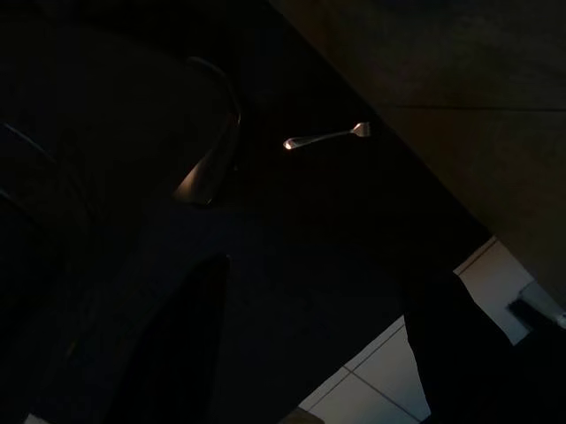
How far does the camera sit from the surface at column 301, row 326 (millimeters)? 658
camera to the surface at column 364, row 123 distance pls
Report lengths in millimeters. 564
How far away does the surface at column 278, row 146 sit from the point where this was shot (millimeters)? 565
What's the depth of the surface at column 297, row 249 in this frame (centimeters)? 61.6
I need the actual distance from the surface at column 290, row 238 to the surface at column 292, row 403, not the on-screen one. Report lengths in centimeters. 34.7
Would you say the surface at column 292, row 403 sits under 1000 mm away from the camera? Yes
